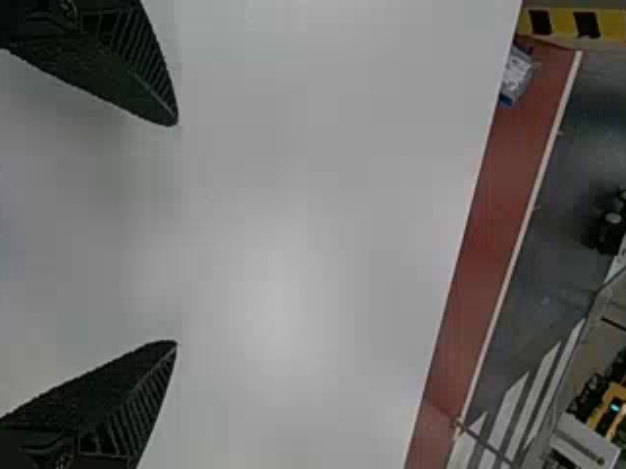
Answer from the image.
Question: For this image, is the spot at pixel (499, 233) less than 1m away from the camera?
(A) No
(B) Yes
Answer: (A) No

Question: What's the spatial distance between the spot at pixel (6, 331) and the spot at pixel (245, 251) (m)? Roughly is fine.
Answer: 0.1m

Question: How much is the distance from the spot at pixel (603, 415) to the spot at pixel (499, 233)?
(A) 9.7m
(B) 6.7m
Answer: (B) 6.7m

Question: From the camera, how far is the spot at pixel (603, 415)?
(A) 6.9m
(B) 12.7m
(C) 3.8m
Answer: (A) 6.9m

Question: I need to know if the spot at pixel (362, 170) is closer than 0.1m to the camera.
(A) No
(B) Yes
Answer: (A) No

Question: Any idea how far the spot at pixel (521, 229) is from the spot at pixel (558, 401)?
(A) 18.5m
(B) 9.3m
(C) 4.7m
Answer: (C) 4.7m

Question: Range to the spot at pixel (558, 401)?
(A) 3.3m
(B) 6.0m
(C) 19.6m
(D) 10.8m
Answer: (B) 6.0m

